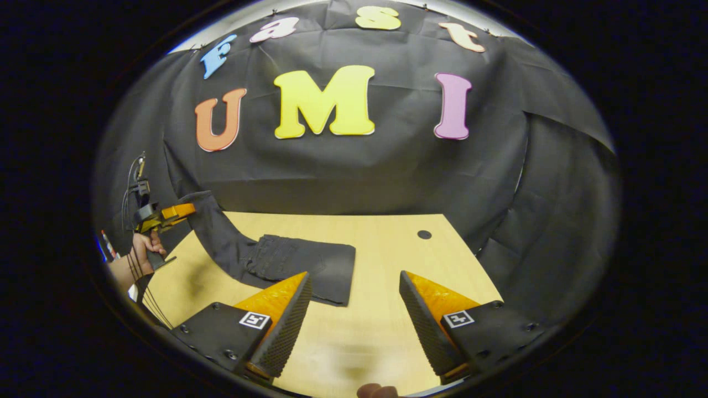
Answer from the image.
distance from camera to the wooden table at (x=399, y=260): 517 mm.
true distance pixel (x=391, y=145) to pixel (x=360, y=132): 122 mm.
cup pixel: Not found.
